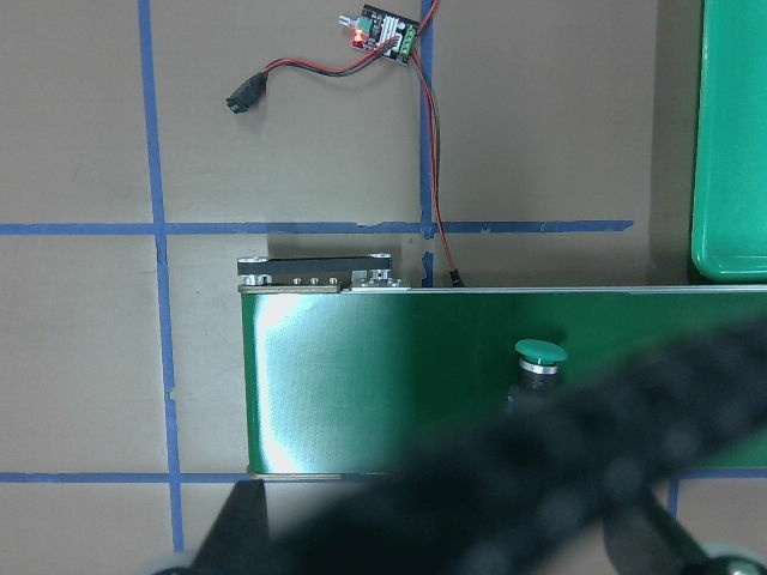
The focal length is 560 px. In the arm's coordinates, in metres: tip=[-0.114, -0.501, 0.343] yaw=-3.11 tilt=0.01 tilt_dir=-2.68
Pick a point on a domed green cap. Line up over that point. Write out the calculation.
Domed green cap: pixel (539, 352)
Spot straight below the gripper: (426, 468)
Gap right in the picture ≈ 0.104 m
Gap up in the picture ≈ -0.020 m (measured in the arm's xy plane; from this camera angle, the point appears above the landing spot)
Picture right, in the arm's axes = (cos(yaw), sin(yaw)) = (cos(-3.11), sin(-3.11)) = (-1.000, -0.032)
Picture up, in the arm's axes = (-sin(yaw), cos(yaw)) = (0.032, -1.000)
Move = gap right · picture right + gap up · picture up = 0.104 · (-1.000, -0.032) + (-0.020) · (0.032, -1.000) = (-0.105, 0.017) m
Target = tip + move = (-0.114, -0.501) + (-0.105, 0.017) = (-0.219, -0.484) m
Distance to move = √((-0.105)² + 0.017²) = 0.106 m
Lined up before moving (within 0.02 m)? 0.106 ≥ 0.02, so no
